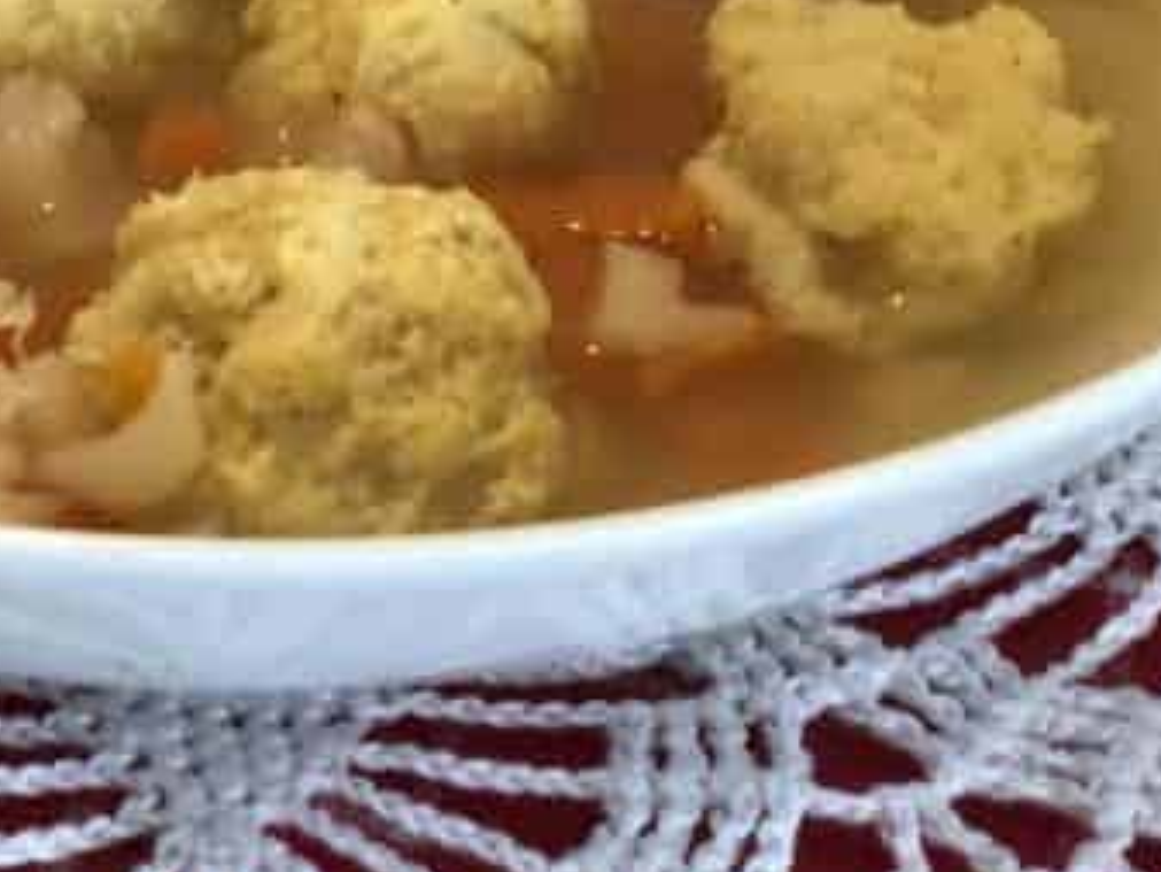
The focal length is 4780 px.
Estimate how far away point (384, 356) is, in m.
0.391
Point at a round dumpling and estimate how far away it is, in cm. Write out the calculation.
Pixel: (339, 353)
Endpoints: (118, 260), (563, 449)
Size in pixels = √((563 - 118)² + (449 - 260)²) = 483 px
Real size ≈ 4.0 cm
Depth = focal length · real size / size in pixels = 4780 · 4.0 / 483 = 39.6 cm
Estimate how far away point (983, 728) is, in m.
0.394
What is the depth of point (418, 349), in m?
0.391
